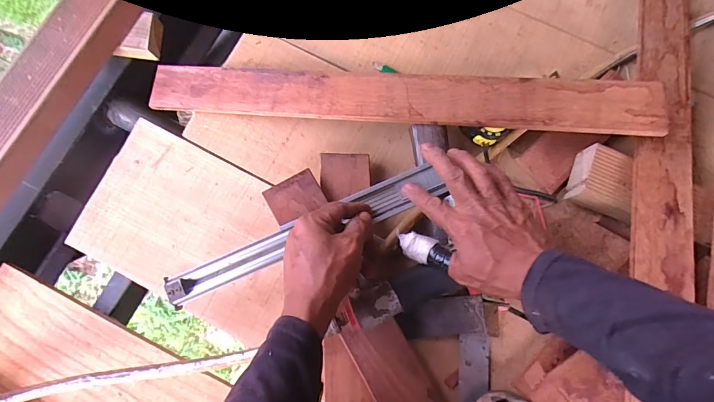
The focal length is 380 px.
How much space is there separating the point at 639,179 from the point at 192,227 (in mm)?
554

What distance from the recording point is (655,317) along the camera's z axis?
0.893ft

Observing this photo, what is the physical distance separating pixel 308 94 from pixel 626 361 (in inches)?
16.96

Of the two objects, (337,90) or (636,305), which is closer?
(636,305)

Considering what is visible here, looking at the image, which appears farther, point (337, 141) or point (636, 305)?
point (337, 141)

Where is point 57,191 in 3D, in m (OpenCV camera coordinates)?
(-0.475, -0.015, 0.609)

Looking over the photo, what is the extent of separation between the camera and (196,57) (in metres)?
0.73

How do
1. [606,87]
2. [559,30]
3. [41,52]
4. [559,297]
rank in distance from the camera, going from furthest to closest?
[559,30] > [41,52] > [606,87] > [559,297]

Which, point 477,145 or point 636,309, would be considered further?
point 477,145

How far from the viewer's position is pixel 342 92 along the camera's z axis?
19.62 inches

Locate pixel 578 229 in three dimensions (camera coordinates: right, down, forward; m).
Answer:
(0.289, 0.037, 0.502)

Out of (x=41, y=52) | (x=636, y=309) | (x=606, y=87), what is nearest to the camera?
(x=636, y=309)

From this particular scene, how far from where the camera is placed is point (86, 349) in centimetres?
48.4

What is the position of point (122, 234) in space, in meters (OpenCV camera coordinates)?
(-0.312, 0.045, 0.511)

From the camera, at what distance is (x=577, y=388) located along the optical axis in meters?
0.44

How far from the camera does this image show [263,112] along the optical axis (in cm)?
51.2

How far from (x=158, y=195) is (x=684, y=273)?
63.4 cm

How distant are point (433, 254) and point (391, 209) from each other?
7.5cm

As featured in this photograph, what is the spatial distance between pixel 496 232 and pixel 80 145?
2.120ft

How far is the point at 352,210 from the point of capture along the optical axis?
41.0cm

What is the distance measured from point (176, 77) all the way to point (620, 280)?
1.890ft

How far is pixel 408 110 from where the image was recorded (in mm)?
480

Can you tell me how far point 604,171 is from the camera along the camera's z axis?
45.8cm
